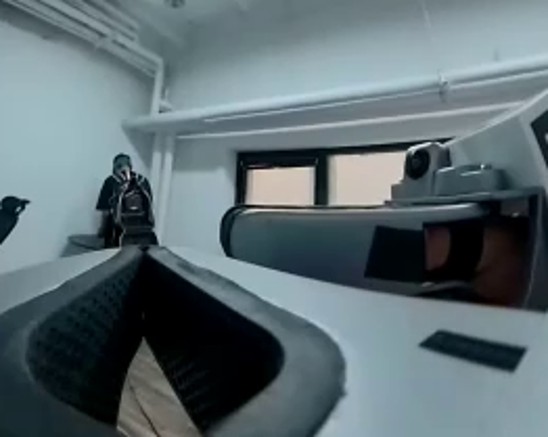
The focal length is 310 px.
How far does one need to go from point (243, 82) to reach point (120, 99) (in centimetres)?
144.4

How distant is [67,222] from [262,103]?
7.151 ft

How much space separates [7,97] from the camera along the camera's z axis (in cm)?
186.3

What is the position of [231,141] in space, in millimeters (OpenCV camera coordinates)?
(-421, -793, 3301)

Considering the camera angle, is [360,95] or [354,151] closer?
[360,95]

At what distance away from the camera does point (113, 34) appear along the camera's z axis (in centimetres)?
233.7

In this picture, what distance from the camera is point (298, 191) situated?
128.96 inches

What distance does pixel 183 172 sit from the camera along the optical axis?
3443mm

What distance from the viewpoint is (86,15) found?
1996 millimetres

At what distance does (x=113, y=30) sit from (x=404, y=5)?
105.47 inches

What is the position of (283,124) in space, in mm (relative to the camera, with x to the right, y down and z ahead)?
(113, -826, 2883)

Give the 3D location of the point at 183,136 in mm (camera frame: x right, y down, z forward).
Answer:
(-995, -894, 3438)

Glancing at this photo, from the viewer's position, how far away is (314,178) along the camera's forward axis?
3.192 metres

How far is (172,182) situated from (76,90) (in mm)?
1500

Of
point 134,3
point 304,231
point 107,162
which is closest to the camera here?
point 304,231

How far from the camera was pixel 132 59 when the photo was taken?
2.813 metres

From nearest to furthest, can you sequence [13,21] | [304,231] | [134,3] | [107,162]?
[304,231] < [13,21] < [134,3] < [107,162]

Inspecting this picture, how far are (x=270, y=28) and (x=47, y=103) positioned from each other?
2378 millimetres

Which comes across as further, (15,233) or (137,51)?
(137,51)

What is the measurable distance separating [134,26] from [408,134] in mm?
2799

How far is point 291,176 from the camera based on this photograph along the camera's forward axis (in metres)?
3.301

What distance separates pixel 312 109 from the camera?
8.056ft
